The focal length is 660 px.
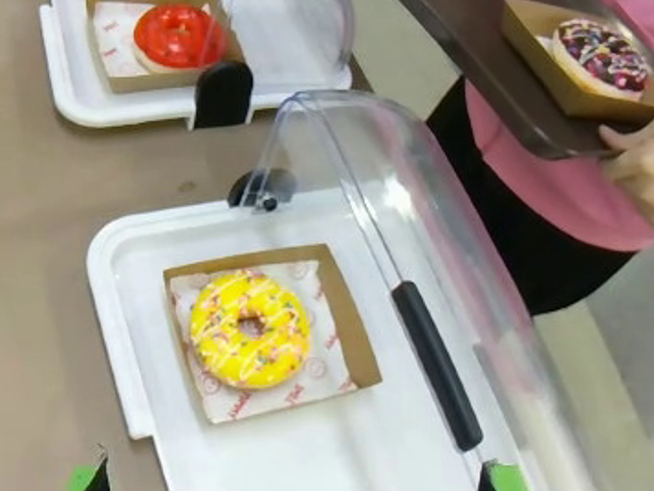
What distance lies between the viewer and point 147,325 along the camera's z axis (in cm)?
49.3

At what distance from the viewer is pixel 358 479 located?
483 millimetres

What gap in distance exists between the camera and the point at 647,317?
2009 mm

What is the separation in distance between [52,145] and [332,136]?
299 millimetres

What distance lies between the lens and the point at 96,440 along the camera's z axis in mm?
444

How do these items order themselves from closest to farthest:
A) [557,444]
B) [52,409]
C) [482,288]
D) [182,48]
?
1. [557,444]
2. [482,288]
3. [52,409]
4. [182,48]

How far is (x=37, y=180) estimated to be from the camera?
0.544 metres

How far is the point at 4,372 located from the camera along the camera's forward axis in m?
0.449

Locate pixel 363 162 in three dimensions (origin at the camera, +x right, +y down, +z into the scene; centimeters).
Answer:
(2.3, -5.2, 40.9)

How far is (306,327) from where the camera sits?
511 mm

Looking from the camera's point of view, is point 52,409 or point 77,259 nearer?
point 52,409

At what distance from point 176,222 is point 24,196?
0.140 meters

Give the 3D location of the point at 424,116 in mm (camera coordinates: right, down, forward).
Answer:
(320, -424, 2134)

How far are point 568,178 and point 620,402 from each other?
1384 millimetres

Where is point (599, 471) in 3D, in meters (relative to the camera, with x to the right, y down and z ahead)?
(0.169, 0.135, 0.366)

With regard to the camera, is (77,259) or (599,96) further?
(77,259)

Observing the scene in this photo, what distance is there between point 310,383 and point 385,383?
0.218 ft

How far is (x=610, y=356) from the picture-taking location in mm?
1868

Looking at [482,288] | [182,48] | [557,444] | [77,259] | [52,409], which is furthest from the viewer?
[182,48]

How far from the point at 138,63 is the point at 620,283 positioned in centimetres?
185.6

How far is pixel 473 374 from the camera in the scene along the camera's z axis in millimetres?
345

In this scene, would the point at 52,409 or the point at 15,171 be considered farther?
the point at 15,171

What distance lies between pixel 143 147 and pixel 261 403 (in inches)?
10.50
